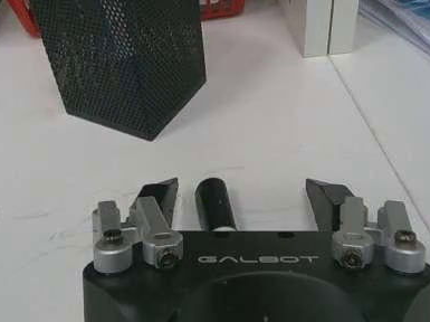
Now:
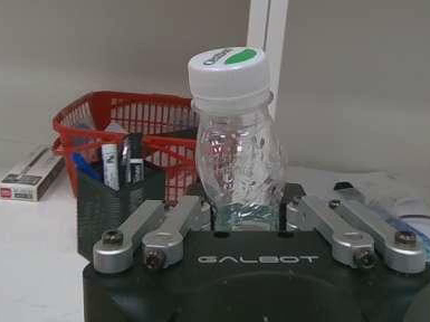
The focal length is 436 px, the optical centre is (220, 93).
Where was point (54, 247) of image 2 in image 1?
[24, 115]
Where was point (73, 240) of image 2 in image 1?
[53, 97]
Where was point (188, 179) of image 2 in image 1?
out of view
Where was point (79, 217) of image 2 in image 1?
[53, 51]
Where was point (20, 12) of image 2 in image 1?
out of view
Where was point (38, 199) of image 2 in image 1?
out of view
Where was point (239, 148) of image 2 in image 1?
out of view
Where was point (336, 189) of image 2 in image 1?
out of view
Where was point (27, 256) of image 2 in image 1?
out of view
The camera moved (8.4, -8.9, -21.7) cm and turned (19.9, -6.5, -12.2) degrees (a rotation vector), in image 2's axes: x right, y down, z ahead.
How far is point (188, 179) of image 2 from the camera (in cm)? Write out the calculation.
Same point in image 1: out of view, so can't triangulate
Depth ≈ 55.2 cm
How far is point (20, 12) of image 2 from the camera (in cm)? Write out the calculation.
Same point in image 1: out of view, so can't triangulate
Depth ≈ 69.1 cm
